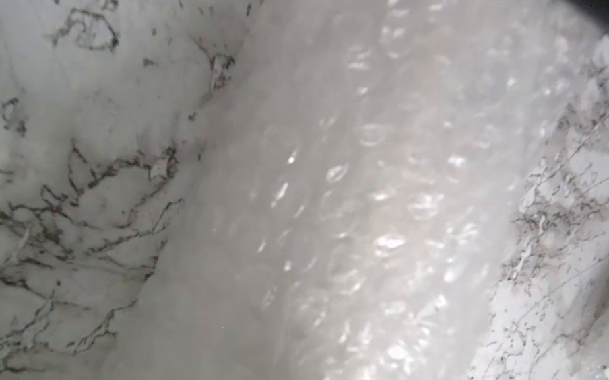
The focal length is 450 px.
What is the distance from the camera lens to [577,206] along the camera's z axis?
0.963ft

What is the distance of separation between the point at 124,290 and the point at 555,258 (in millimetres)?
253

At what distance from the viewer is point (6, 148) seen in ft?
0.314

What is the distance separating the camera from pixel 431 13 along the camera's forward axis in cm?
11.8

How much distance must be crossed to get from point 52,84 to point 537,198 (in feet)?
0.786

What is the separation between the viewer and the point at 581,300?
0.322m

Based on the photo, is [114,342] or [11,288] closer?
[11,288]

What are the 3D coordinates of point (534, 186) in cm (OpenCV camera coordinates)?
(11.1, 0.1, 26.0)

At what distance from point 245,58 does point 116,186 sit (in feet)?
0.167

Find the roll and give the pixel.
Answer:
[354,193]

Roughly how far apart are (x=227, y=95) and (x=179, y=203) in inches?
1.28

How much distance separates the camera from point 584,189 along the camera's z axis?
29.6 centimetres

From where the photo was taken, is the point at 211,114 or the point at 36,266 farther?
the point at 211,114

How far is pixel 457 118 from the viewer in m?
0.117

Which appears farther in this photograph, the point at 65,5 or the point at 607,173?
the point at 607,173

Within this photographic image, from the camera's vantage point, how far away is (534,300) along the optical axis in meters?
0.282

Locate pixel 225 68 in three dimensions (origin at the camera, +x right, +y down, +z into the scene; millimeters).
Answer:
(-24, -32, 132)

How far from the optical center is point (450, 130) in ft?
0.381
